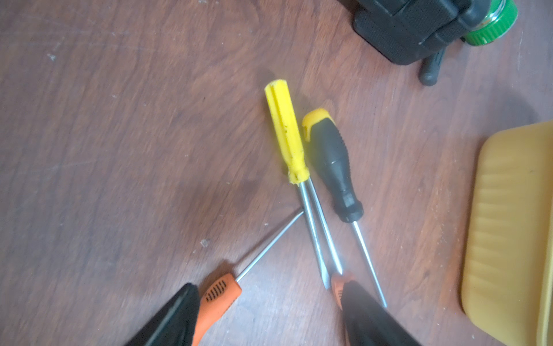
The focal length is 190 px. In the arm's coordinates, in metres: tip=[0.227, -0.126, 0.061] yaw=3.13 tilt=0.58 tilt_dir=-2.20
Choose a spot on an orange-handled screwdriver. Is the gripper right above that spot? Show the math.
Orange-handled screwdriver: at (223, 292)
Where the gripper would land: (247, 248)
Offset right in the picture ≈ -0.020 m
Offset up in the picture ≈ -0.019 m
Picture right, in the arm's axes = (cos(yaw), sin(yaw)) = (cos(3.13), sin(3.13)) = (-1.000, 0.012)
Picture up, in the arm's axes = (-sin(yaw), cos(yaw)) = (-0.012, -1.000)
Move = offset right × picture right + offset up × picture up = -0.020 × (-1.000, 0.012) + (-0.019) × (-0.012, -1.000) = (0.020, 0.019) m
Target = tip + move = (0.227, -0.126) + (0.020, 0.019) = (0.247, -0.107) m
Length of the move = √(0.020² + 0.019²) = 0.028 m
Lined up (within 0.02 m)? 0.028 ≥ 0.02, so no
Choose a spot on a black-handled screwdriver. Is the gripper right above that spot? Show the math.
Black-handled screwdriver: at (327, 150)
Where the gripper would land: (247, 248)
Offset right in the picture ≈ 0.053 m
Offset up in the picture ≈ 0.068 m
Picture right, in the arm's axes = (cos(yaw), sin(yaw)) = (cos(3.13), sin(3.13)) = (-1.000, 0.012)
Picture up, in the arm's axes = (-sin(yaw), cos(yaw)) = (-0.012, -1.000)
Move = offset right × picture right + offset up × picture up = 0.053 × (-1.000, 0.012) + 0.068 × (-0.012, -1.000) = (-0.054, -0.067) m
Target = tip + move = (0.227, -0.126) + (-0.054, -0.067) = (0.173, -0.193) m
Length of the move = √((-0.054)² + (-0.067)²) = 0.086 m
Lined up (within 0.02 m)? 0.086 ≥ 0.02, so no
